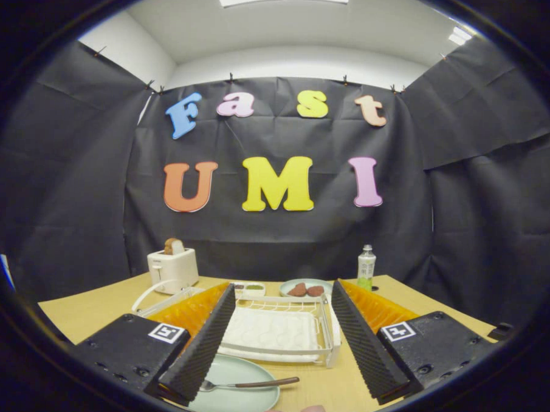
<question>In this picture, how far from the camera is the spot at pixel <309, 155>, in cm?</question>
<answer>102.0 cm from the camera.</answer>
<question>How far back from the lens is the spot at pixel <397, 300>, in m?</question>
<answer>I'd say 0.486 m.</answer>
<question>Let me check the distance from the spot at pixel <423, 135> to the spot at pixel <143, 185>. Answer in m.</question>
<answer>Straight line: 1.759 m.</answer>
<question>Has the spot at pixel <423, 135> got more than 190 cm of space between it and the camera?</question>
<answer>no</answer>
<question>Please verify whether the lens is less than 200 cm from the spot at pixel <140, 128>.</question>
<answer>yes</answer>
